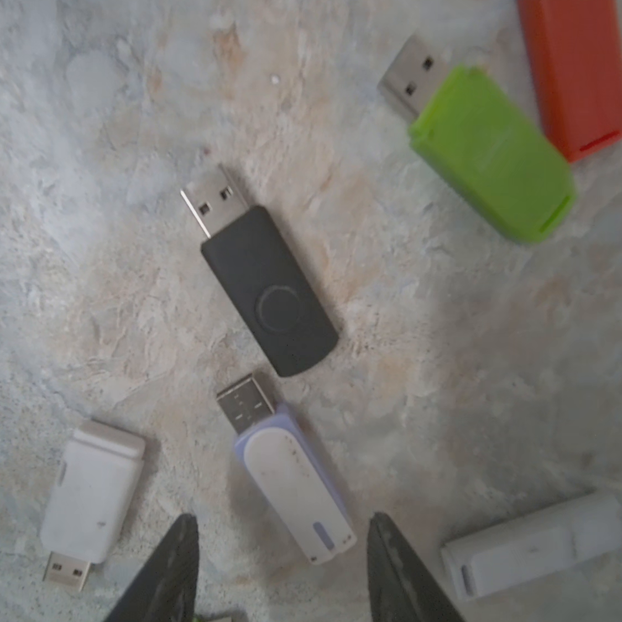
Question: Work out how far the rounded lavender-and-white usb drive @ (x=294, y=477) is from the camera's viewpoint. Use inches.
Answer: Approximately 4.4in

